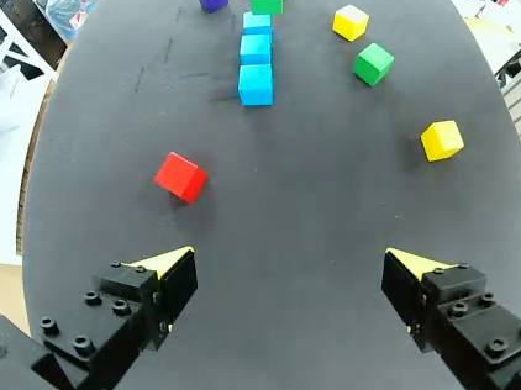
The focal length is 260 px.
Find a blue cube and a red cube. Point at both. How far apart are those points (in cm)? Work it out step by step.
Blue cube: pixel (256, 80), depth ≈ 23.4 cm
Red cube: pixel (179, 175), depth ≈ 20.2 cm
Offset across the image ≈ 10.5 cm
Depth offset = 23.4 - 20.2 = 3.2 cm
Straight-line distance = √(offset across the image² + depth offset²) = √(10.5² + 3.2²) = 11.0 cm
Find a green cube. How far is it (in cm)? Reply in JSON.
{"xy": [373, 62], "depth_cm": 24.5}
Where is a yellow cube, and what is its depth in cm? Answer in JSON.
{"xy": [442, 142], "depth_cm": 21.5}
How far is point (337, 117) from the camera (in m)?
0.255
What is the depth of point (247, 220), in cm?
21.9
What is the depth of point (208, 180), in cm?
23.1
